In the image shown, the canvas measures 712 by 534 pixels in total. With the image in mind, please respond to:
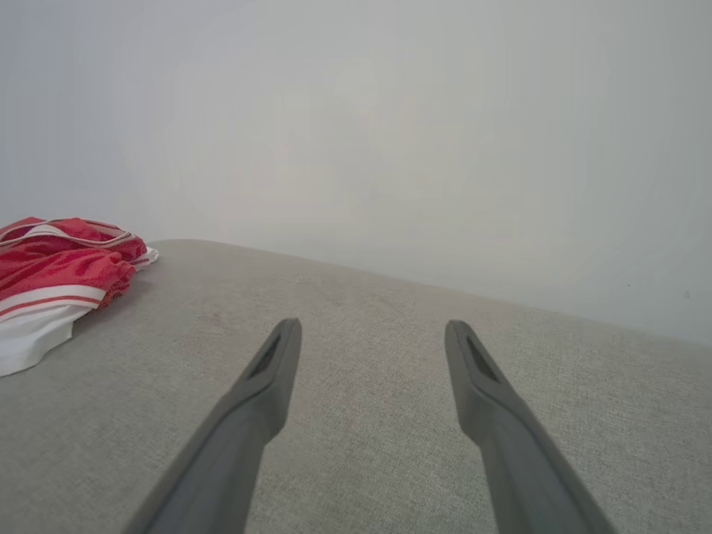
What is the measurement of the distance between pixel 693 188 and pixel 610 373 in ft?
0.923

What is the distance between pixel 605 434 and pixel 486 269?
34.5 cm

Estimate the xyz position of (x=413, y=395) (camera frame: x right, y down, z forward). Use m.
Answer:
(0.037, 0.082, 0.234)

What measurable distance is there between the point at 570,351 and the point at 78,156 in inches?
39.09

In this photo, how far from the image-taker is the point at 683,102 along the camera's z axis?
35.4 centimetres

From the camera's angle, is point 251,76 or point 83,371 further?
point 251,76

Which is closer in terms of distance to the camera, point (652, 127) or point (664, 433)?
point (664, 433)

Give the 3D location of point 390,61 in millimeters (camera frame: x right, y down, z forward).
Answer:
(45, -267, 474)

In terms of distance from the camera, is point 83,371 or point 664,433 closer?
point 664,433

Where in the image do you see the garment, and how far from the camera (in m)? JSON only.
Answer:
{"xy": [21, 275], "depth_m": 0.320}

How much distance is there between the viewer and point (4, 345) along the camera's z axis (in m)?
0.291

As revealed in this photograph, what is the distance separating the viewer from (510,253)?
50.3 cm

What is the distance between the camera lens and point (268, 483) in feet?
0.624

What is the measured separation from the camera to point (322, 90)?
53.3 centimetres

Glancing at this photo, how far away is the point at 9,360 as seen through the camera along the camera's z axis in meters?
0.286

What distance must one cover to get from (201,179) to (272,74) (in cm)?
26.1

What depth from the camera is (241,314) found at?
337mm

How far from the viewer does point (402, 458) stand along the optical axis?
195 mm
